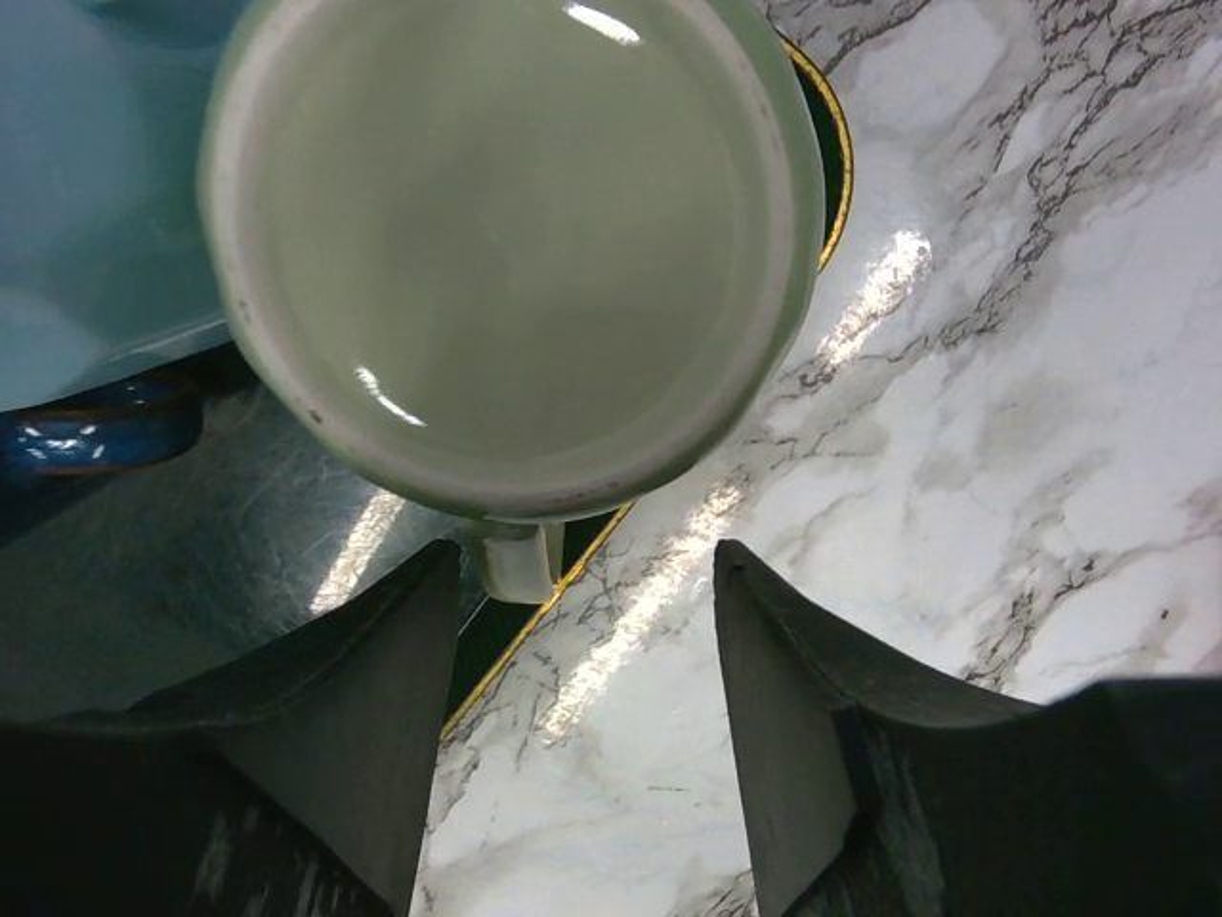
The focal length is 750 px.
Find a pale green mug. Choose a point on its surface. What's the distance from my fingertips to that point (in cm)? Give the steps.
Where the fingertips would meet: at (585, 562), depth ≈ 14.9 cm
Pale green mug: at (508, 237), depth ≈ 9.2 cm
Ahead = object depth − fingertip depth = 9.2 − 14.9 = -5.7 cm
Right of the fingertips ≈ -0.7 cm
Down from the fingertips ≈ -4.7 cm
Total distance = √(ahead² + right² + down²) = √((-5.7)² + (-0.7)² + (-4.7)²) = 7.4 cm
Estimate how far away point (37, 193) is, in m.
0.084
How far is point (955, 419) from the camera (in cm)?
19.8
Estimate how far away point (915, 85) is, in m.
0.169
